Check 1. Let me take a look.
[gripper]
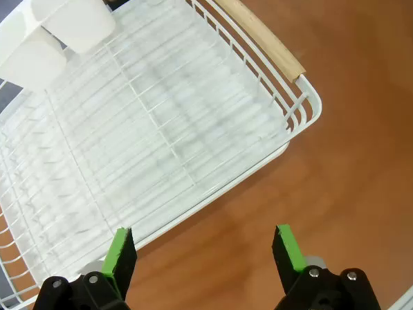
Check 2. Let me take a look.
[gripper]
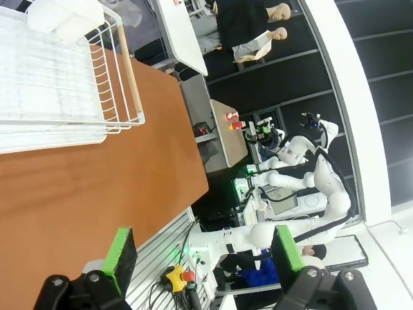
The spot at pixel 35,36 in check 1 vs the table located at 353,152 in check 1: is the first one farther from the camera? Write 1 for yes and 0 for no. 0
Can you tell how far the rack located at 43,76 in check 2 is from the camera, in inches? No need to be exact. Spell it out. Seventeen inches
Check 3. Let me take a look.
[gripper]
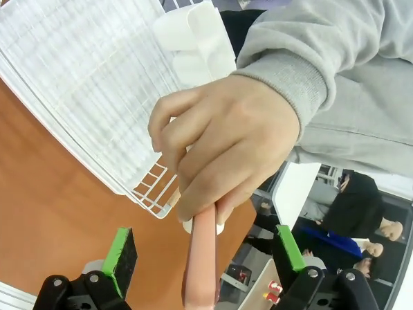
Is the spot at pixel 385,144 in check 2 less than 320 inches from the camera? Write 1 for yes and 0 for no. 1
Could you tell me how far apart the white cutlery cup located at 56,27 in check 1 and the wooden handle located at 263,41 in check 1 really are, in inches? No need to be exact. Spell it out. Nine inches
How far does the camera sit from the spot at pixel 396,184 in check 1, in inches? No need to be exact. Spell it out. Ten inches
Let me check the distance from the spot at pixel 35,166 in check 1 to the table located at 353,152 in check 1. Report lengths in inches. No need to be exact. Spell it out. Eighteen inches
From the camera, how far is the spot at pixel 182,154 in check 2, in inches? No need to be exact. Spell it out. Forty-one inches
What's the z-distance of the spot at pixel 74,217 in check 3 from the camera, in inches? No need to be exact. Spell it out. Sixteen inches
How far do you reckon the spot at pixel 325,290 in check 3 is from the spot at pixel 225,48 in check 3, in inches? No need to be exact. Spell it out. Seventeen inches
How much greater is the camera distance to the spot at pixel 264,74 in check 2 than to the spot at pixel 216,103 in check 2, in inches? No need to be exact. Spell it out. Ninety-three inches
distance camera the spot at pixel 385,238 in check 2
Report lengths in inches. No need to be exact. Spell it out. One hundred twenty-nine inches
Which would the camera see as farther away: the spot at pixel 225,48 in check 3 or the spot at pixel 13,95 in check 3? The spot at pixel 225,48 in check 3
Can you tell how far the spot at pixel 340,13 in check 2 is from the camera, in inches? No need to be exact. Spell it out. One hundred fifty inches
